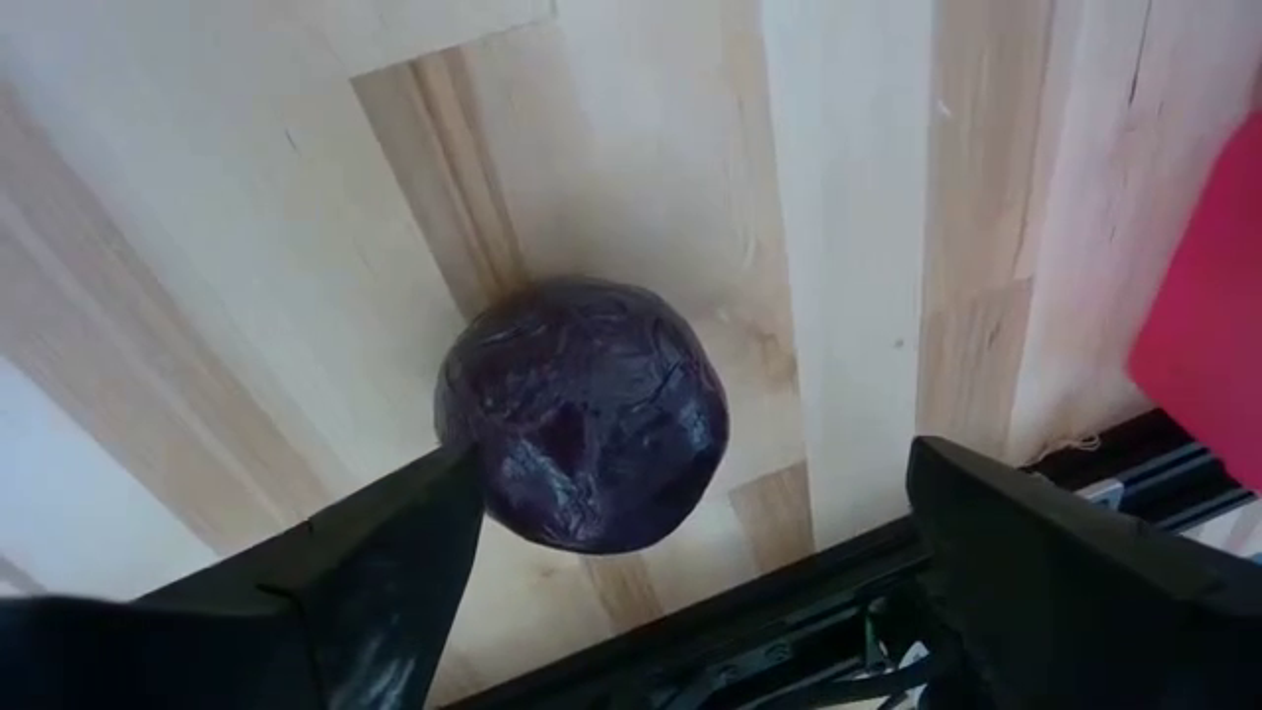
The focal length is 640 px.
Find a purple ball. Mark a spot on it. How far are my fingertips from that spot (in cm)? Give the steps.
Where the fingertips would meet: at (704, 467), depth: about 10.9 cm
Purple ball: at (582, 411), depth: about 12.6 cm
Forward = object depth - fingertip depth = 12.6 - 10.9 = 1.7 cm
Right of the fingertips: about -2.2 cm
Down from the fingertips: about -0.8 cm
Distance = sqrt(forward^2 + right^2 + down^2) = sqrt(1.7^2 + (-2.2)^2 + (-0.8)^2) = 2.9 cm
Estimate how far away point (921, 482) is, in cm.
10.3
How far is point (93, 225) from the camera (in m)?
0.126
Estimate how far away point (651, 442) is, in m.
0.130
